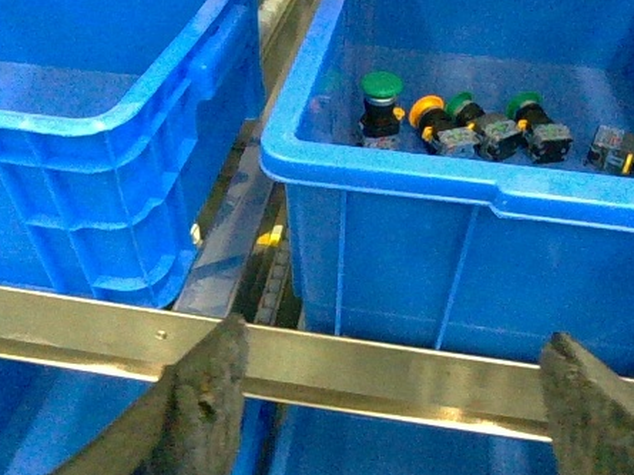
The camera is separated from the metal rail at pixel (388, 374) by 14.3 inches.
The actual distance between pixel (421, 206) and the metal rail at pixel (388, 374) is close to 4.8 inches.
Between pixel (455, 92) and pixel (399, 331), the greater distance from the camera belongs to pixel (455, 92).
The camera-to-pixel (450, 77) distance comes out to 27.0 inches.
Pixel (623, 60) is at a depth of 27.0 inches.
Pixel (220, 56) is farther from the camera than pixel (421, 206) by 5.5 inches.
